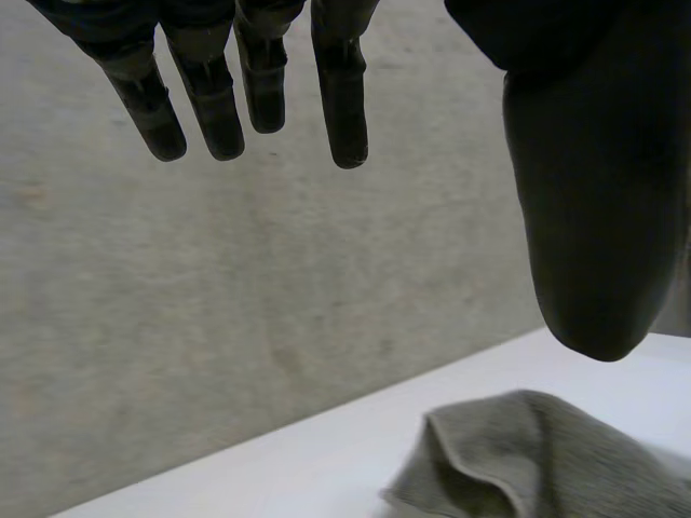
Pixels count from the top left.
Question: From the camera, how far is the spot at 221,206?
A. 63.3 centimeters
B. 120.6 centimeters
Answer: A

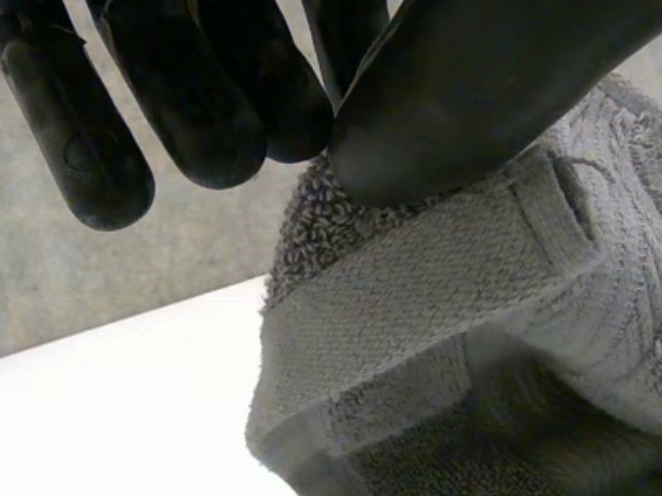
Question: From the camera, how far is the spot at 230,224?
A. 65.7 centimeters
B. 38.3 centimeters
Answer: A

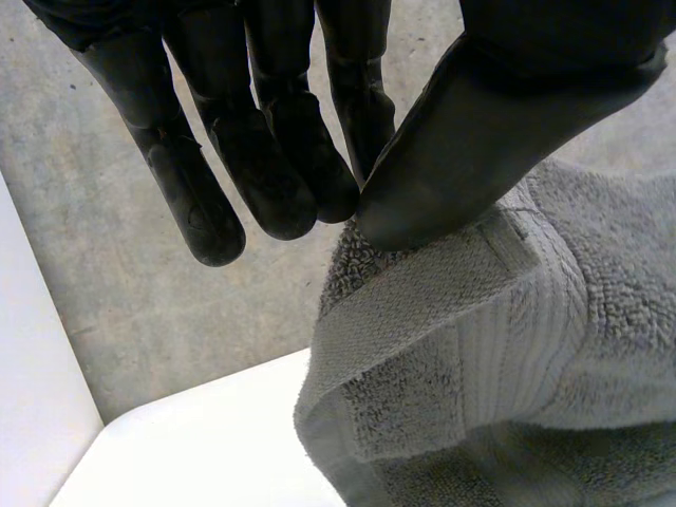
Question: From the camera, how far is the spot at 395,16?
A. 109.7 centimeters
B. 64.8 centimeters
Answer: B

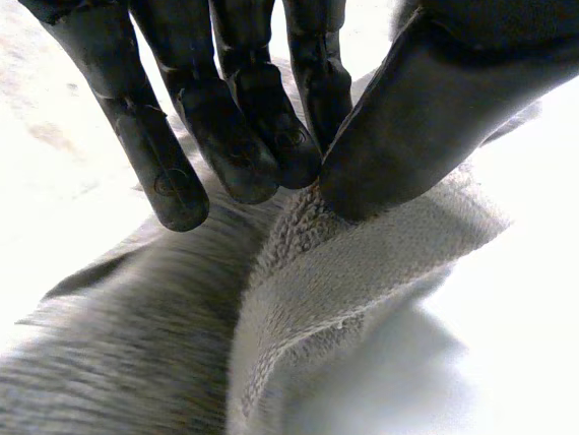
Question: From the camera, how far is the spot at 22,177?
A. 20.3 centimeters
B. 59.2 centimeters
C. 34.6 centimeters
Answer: B

